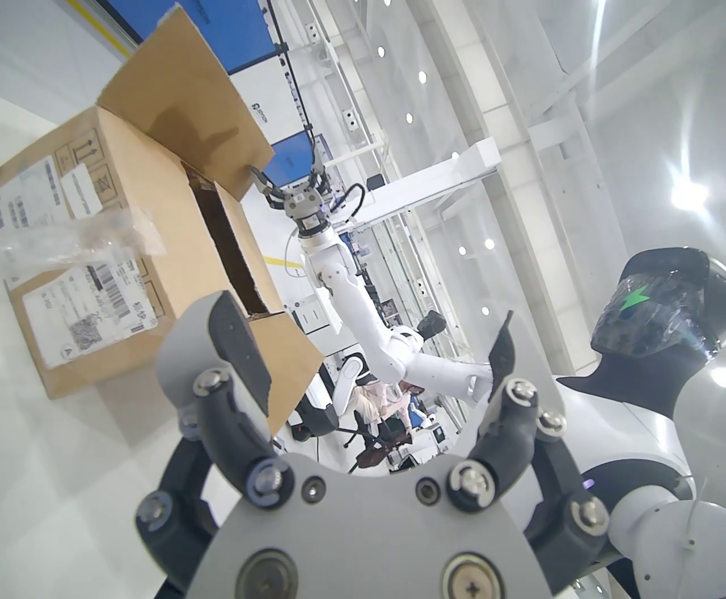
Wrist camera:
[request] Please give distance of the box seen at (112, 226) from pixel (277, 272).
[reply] 336.3 cm
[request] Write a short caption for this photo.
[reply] A two-armed robot reaches toward an open cardboard box in a bright white workspace.
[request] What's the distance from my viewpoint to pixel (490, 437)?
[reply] 7.0 cm
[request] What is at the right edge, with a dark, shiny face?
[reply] a humanoid robot
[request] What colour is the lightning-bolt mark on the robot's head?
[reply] The lightning-bolt mark is green.
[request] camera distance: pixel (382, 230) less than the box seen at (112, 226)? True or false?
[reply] false
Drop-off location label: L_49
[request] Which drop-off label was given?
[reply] L_49
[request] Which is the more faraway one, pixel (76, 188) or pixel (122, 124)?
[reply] pixel (122, 124)
